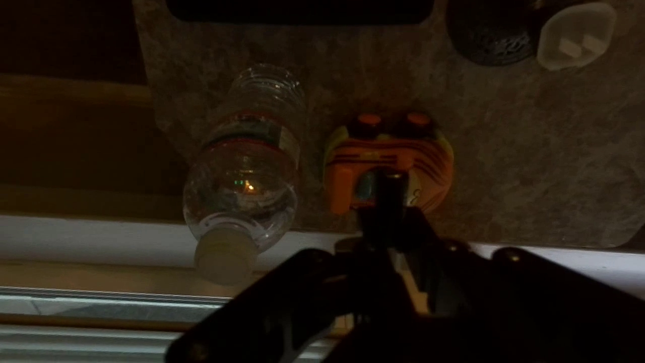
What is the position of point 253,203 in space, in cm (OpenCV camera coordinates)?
(-3.5, 1.0, 18.5)

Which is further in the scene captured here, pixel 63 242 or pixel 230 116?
pixel 63 242

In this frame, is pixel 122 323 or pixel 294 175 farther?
pixel 122 323

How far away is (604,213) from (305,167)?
33.6 centimetres

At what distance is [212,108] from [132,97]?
63.4 centimetres

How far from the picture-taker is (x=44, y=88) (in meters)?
0.845

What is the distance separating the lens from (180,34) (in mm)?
294

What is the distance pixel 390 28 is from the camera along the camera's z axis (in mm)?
293

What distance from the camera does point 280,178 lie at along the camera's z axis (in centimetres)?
20.0

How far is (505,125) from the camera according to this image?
343 mm

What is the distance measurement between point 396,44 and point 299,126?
0.374ft

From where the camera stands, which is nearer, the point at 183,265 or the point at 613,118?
the point at 613,118

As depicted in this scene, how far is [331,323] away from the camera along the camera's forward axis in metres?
0.123

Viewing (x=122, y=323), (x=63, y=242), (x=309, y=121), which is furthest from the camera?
(x=63, y=242)

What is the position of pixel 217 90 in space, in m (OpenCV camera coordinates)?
(-0.092, -0.081, 0.321)

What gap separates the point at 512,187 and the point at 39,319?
532 millimetres

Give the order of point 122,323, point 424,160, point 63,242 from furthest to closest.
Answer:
point 63,242, point 122,323, point 424,160

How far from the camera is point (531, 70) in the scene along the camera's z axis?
31.3 centimetres

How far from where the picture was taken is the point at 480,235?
428mm

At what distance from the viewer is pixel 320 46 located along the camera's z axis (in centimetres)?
30.0

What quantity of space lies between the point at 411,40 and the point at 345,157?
108 mm

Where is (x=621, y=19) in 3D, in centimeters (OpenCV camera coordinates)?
(23.3, -12.8, 29.0)

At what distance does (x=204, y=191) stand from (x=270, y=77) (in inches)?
5.36
